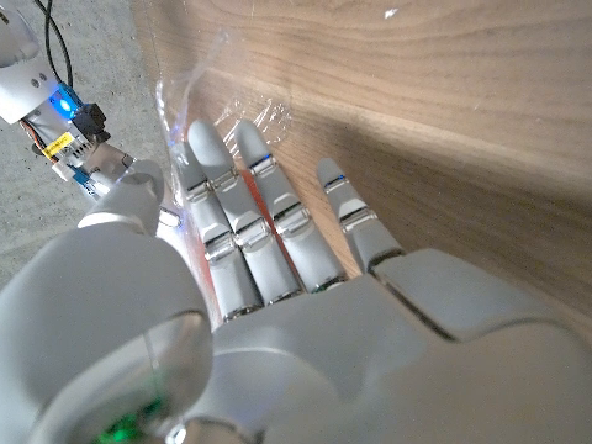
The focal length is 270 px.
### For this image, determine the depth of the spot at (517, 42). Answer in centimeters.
Around 11.7cm.

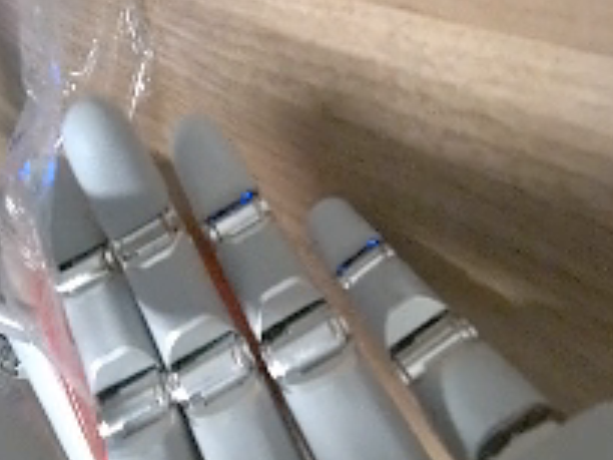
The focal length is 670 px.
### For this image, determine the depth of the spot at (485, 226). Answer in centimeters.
Around 15.3cm.

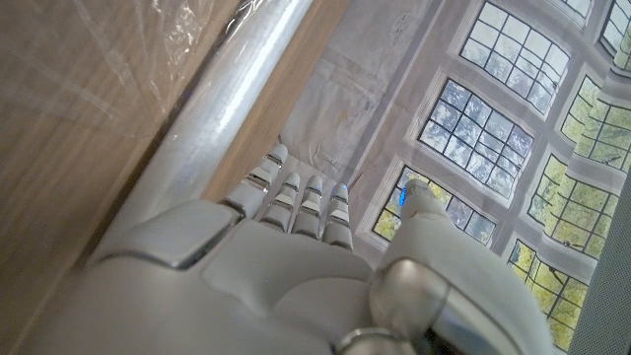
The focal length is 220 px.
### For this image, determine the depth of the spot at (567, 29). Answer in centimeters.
Around 57.8cm.

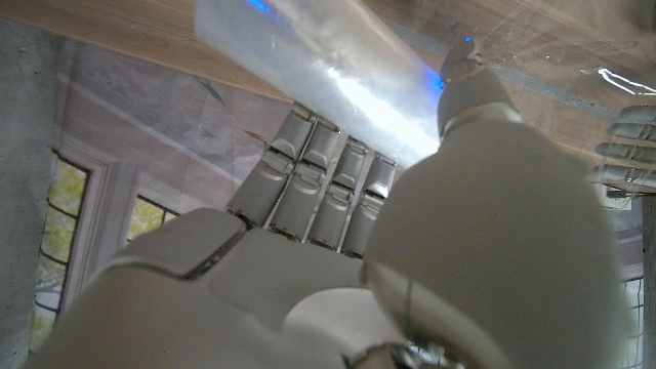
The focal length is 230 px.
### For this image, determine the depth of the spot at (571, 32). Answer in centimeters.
Around 22.7cm.

